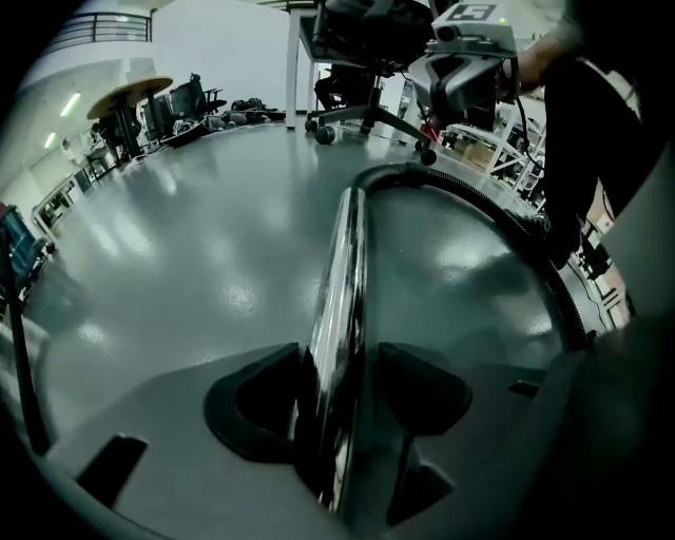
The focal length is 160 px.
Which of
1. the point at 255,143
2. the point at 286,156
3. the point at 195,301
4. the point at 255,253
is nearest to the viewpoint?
the point at 195,301

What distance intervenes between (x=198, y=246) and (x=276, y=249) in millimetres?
106

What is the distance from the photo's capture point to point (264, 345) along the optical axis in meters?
0.12

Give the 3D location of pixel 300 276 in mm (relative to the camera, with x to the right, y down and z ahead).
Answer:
(-36, 9, 150)

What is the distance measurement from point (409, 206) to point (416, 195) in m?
0.06

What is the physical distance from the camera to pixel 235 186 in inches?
9.94

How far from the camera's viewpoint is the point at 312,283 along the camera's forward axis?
0.15 metres

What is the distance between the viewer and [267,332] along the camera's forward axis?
4.52 inches

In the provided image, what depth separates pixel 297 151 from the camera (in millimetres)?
409

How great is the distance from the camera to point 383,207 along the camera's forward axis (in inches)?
9.36

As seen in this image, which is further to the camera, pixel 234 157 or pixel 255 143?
pixel 255 143

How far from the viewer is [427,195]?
0.958 ft

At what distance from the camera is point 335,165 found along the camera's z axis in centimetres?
34.5

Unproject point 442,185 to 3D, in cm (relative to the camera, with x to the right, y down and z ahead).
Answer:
(23.3, -18.3, 29.4)

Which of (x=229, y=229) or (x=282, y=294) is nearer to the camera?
(x=282, y=294)

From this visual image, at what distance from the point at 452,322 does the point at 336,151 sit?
528 millimetres

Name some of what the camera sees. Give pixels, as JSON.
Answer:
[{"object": "metal wand", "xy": [345, 253]}]

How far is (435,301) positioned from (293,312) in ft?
0.45
